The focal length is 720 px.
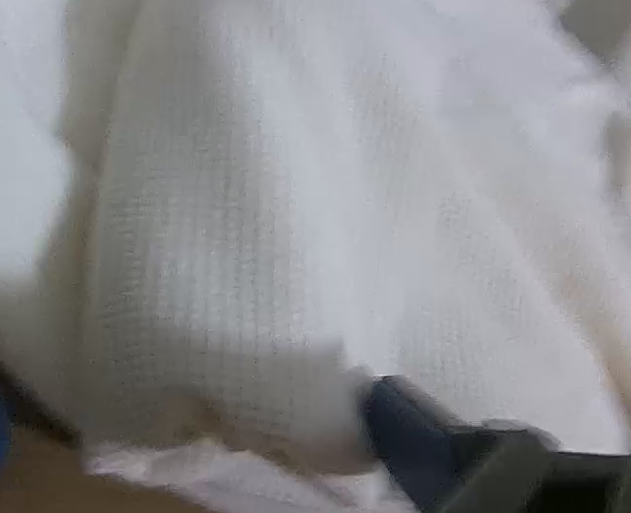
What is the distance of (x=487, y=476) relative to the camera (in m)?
0.090

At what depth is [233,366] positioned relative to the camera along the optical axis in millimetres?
136

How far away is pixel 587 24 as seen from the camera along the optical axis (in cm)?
74.0

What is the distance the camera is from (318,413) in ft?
0.436

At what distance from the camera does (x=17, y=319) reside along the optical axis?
13.5 cm

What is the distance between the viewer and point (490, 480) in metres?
0.088
